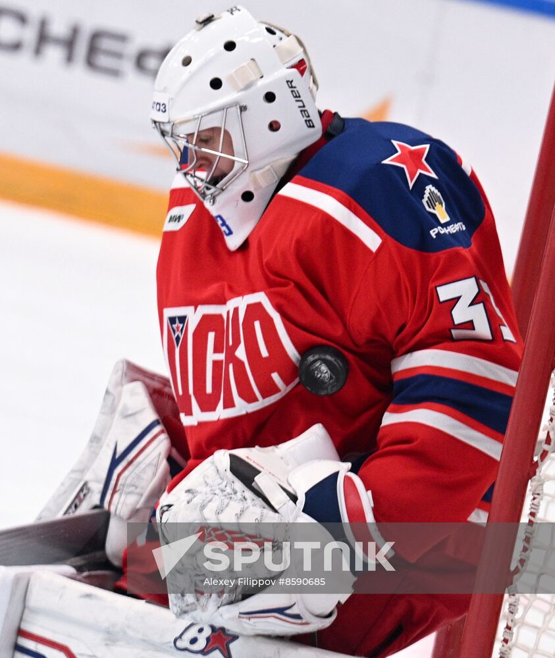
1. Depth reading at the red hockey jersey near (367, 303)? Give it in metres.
2.07
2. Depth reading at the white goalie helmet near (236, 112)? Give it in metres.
2.20
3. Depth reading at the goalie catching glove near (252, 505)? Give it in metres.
1.98
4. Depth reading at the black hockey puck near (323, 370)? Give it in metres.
2.11
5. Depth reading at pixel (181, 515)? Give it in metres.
2.00
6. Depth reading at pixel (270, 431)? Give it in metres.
2.22
